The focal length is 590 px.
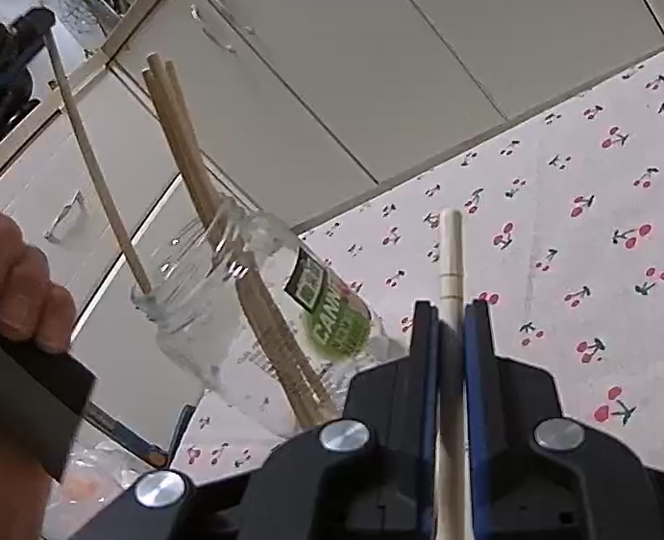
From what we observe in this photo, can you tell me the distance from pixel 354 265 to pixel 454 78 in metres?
0.844

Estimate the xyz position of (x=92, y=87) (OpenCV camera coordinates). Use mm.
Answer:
(-617, -423, 1349)

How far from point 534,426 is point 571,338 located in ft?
0.495

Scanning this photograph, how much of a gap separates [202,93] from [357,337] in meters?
1.241

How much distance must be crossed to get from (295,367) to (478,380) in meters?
0.164

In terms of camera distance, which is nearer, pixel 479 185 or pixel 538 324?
pixel 538 324

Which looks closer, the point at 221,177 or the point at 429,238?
the point at 429,238

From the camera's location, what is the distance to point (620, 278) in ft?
0.720

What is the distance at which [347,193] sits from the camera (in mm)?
1469

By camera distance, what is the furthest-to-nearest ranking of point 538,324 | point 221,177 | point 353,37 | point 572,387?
point 221,177 → point 353,37 → point 538,324 → point 572,387

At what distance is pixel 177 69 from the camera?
52.89 inches

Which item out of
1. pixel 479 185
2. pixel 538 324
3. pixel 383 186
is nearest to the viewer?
pixel 538 324

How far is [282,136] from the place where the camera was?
54.96 inches

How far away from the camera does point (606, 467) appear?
7.1 centimetres

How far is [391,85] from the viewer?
1.177m

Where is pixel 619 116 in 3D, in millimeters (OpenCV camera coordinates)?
(150, -79, 278)

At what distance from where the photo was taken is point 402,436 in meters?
0.087

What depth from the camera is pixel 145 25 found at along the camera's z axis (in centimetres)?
127.5

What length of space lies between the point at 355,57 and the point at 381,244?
2.867ft

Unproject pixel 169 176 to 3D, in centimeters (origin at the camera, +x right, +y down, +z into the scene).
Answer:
(-42.1, -22.5, 146.5)

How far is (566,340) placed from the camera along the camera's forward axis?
22.2 cm

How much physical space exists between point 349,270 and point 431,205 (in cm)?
7.1

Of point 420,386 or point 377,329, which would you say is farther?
point 377,329
